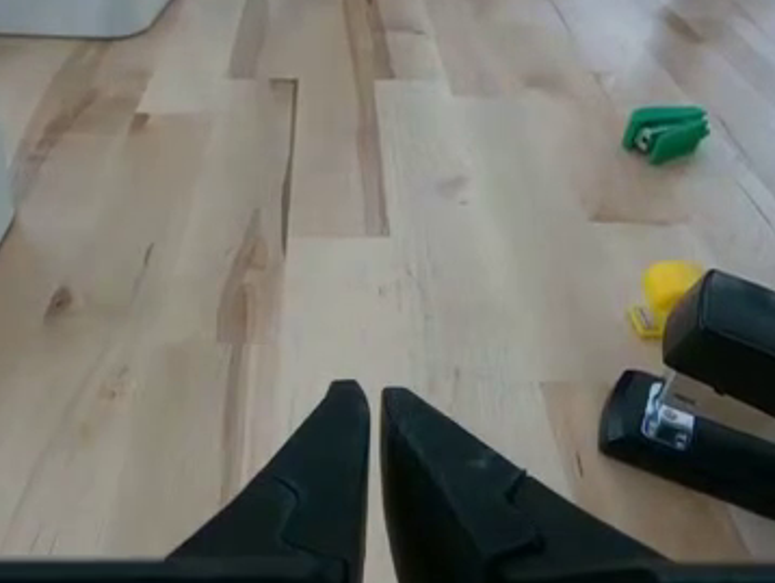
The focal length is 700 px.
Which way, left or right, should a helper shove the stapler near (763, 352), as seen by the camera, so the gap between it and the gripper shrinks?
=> Left.
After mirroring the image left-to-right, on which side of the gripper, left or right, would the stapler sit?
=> Left.
